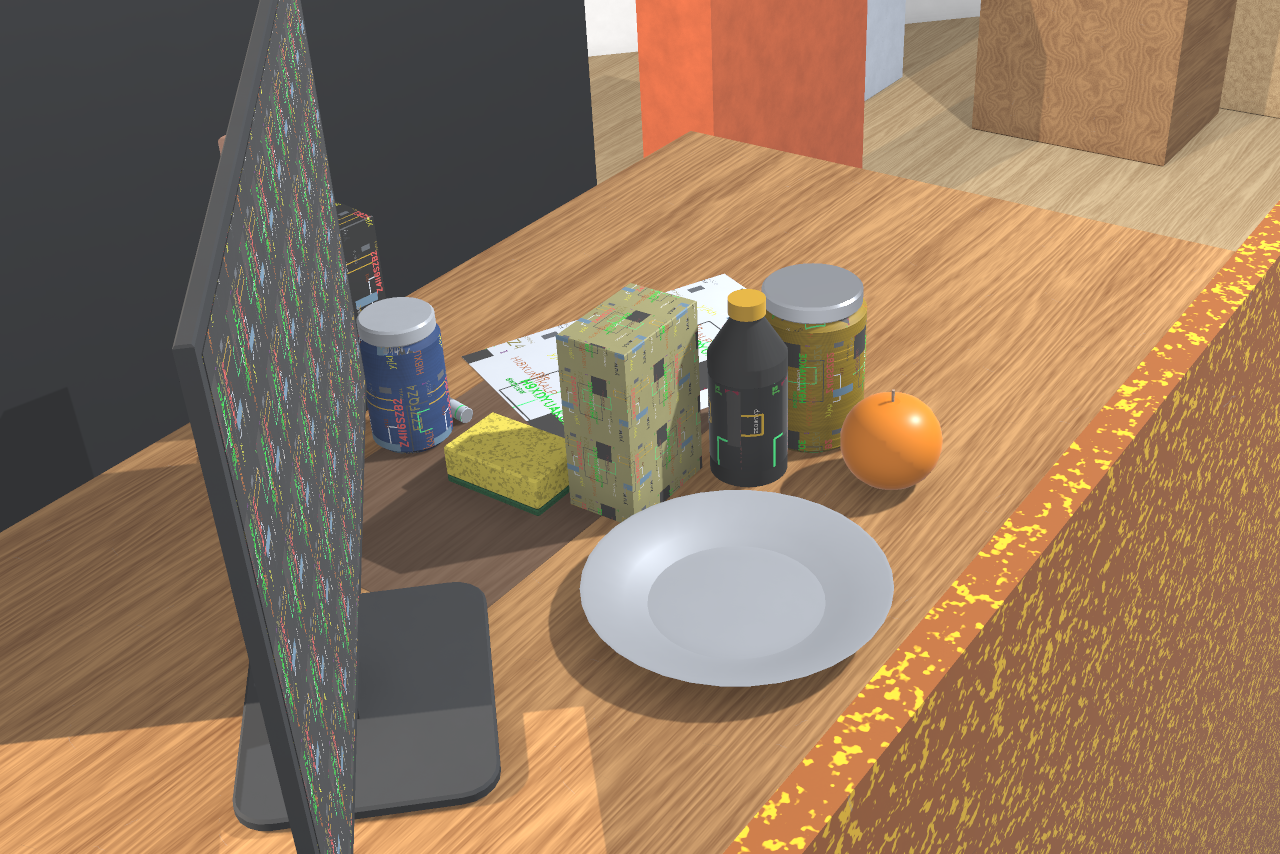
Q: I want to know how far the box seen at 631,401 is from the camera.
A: ~113.5 centimetres.
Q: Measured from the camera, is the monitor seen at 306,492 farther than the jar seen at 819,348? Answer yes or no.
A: No.
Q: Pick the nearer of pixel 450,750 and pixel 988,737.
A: Pixel 988,737.
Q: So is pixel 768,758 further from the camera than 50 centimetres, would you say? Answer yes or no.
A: Yes.
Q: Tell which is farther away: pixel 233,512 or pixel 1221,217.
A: Pixel 1221,217.
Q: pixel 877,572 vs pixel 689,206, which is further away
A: Pixel 689,206.
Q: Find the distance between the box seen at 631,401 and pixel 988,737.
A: ~58.4 centimetres.
